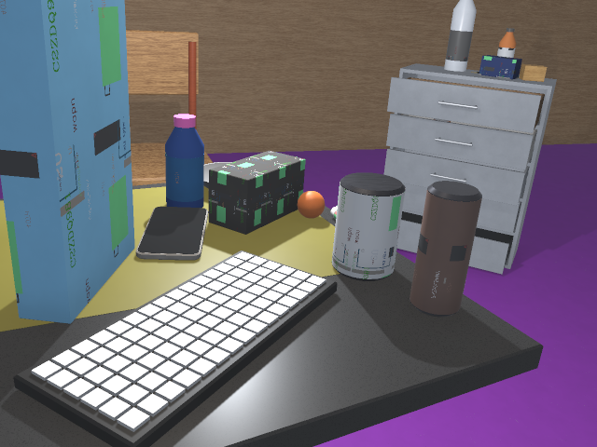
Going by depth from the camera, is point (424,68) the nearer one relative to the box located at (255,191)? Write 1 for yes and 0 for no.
0
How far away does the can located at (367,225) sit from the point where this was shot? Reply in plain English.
25.1 inches, roughly.
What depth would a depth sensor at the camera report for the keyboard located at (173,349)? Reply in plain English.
The camera is 19.3 inches from the keyboard located at (173,349).
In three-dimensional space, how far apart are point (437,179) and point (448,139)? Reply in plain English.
Around 6.7 inches.
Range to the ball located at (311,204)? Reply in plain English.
Its depth is about 32.1 inches.
